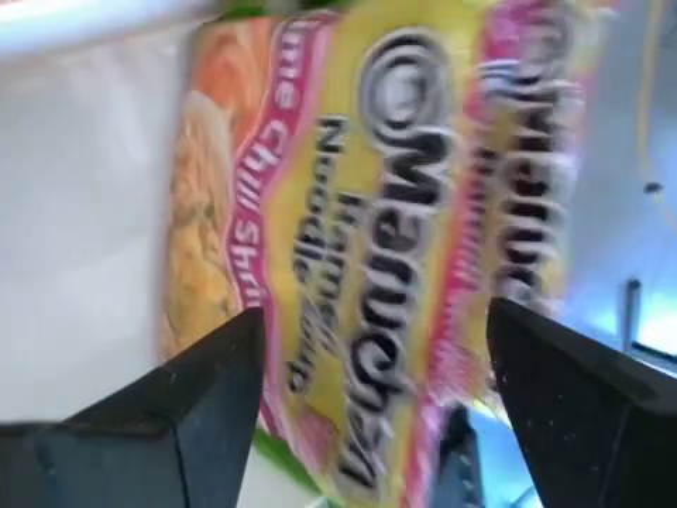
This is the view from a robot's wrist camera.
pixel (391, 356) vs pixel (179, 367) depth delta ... 4.3 centimeters
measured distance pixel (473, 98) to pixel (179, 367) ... 8.6 centimeters
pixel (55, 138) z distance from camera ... 14.0 centimeters
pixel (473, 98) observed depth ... 10.6 centimeters
